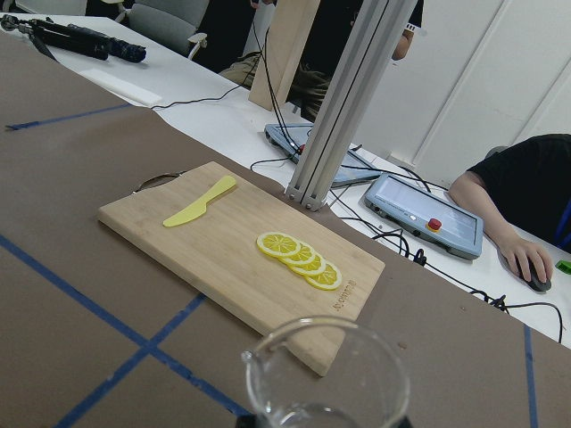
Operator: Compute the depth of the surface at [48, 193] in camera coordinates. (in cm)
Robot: 52.3 cm
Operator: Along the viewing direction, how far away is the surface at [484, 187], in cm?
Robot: 122.4 cm
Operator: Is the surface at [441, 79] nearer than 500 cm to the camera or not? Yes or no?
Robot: yes
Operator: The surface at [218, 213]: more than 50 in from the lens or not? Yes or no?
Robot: no
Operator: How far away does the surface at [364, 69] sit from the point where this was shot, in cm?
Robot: 57.3 cm
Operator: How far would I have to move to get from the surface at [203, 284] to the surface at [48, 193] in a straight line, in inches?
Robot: 9.5 in
